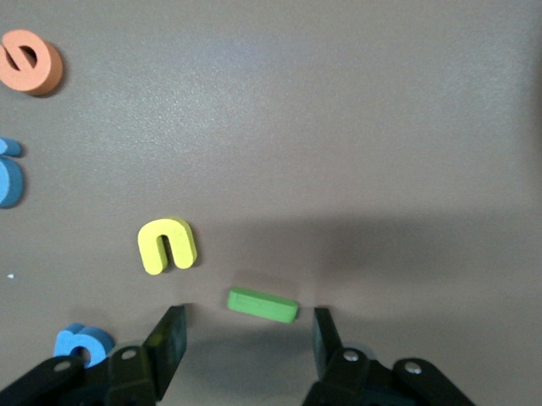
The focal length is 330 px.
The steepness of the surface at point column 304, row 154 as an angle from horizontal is 0°.
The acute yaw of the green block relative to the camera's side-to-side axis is 14°.
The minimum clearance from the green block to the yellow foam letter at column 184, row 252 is 0.8 in.
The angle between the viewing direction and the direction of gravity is 5°.
